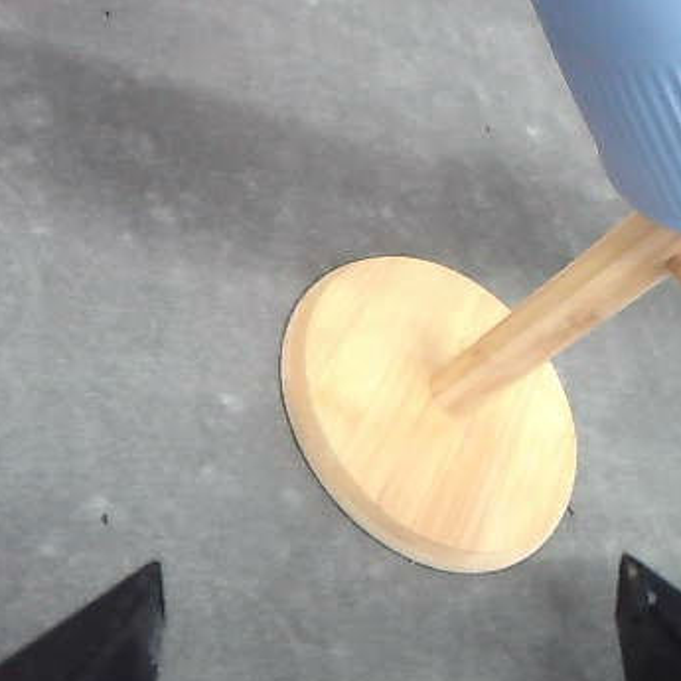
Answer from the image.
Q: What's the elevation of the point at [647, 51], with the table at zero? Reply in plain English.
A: Measured up from the table, the point at [647, 51] is at 8.4 inches.
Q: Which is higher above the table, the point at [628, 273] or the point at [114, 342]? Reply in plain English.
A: The one that's higher is the point at [628, 273].
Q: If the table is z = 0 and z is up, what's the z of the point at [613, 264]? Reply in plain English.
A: The point at [613, 264] is 5.0 inches above the table.
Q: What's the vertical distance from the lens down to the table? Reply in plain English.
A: The lens's height over the table is 11.5 inches.
